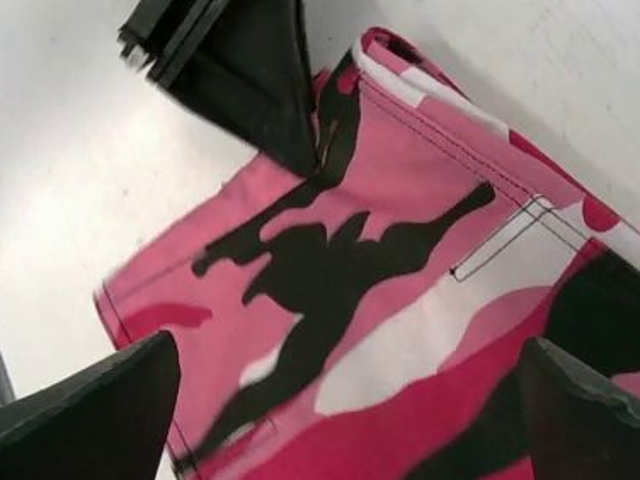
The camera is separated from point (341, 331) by 11.7 inches.
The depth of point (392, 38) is 12.7 inches.
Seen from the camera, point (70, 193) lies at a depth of 17.6 inches.
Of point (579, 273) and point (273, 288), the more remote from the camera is point (273, 288).
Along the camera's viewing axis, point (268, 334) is 12.4 inches out.
